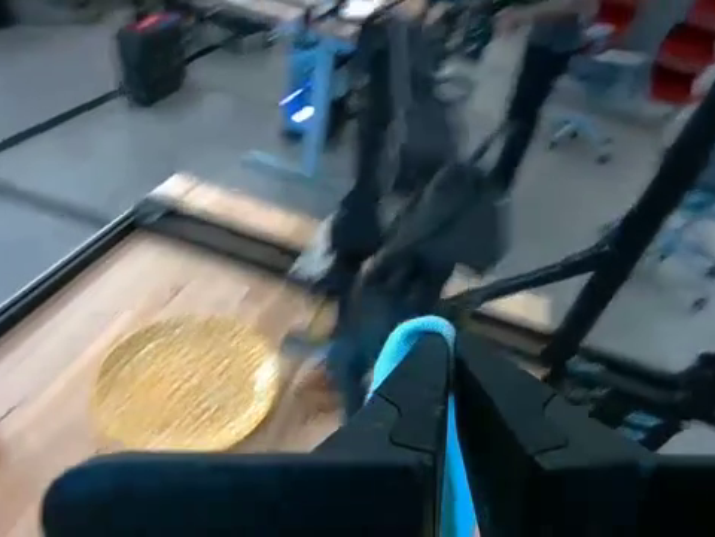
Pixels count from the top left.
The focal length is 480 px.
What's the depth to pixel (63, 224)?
94.2 inches
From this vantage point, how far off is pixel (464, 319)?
30.2 inches
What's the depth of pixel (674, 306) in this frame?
93.5 inches
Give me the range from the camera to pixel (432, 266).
13.0 inches
